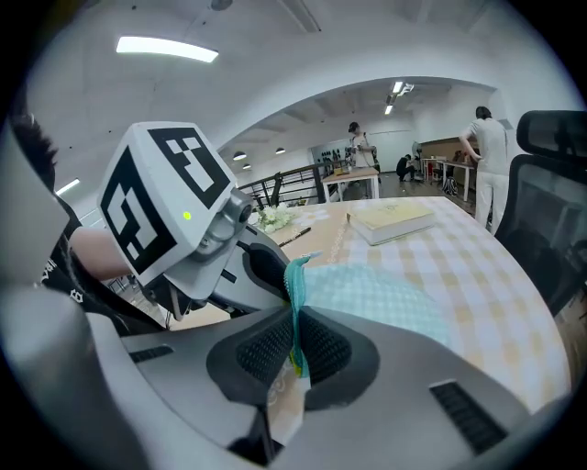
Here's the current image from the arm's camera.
Q: How far away from the viewer does the surface at (175, 266) sit?
[A] 6 cm [B] 4 cm [C] 19 cm [D] 11 cm
A: A
Q: Would you say the surface at (316, 218) is behind the surface at (324, 322), depth-wise, from the camera's view?
[A] No [B] Yes
A: B
Q: Distance between the surface at (240, 212) and the surface at (416, 160) please
[A] 296 cm [B] 630 cm
A: B
